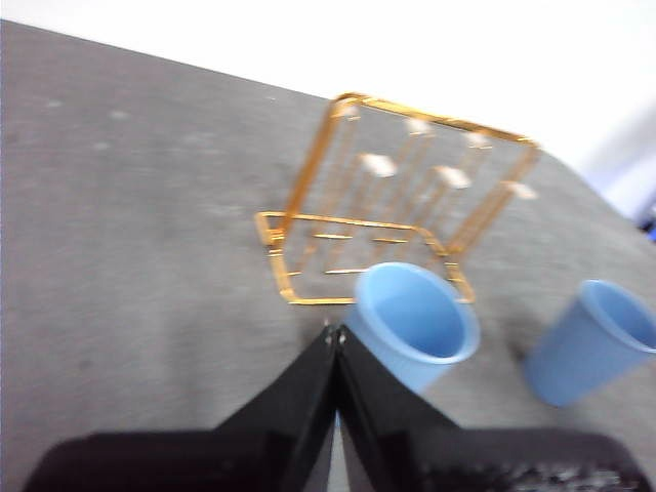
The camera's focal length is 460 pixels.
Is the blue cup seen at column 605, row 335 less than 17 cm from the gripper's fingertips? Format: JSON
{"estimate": false}

